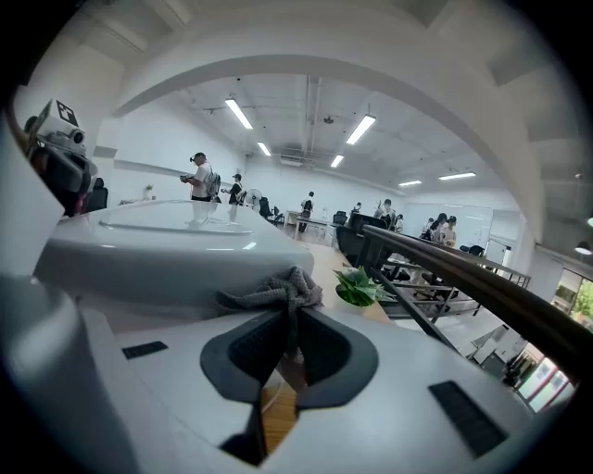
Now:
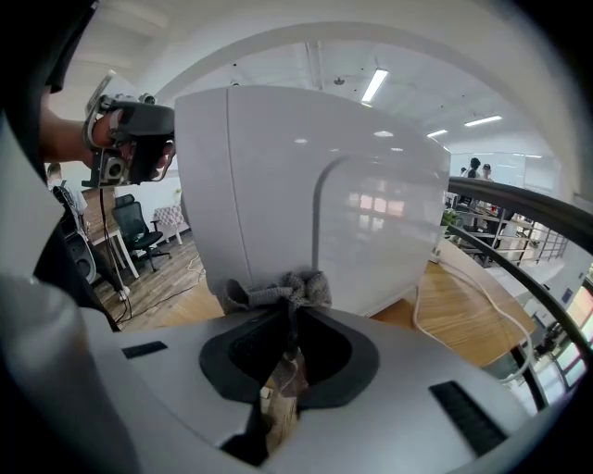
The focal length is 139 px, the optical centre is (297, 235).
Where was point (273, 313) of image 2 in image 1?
on the gripper
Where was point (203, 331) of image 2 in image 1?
on the gripper
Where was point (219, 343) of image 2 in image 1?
on the gripper
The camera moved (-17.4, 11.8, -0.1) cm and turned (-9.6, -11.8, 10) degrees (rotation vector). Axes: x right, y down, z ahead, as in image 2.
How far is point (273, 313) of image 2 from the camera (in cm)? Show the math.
Match in image 1: it moves with the camera, so can't triangulate
Depth ≈ 8.9 cm
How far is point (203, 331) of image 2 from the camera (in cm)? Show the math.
Match in image 1: it moves with the camera, so can't triangulate
Depth ≈ 5.6 cm
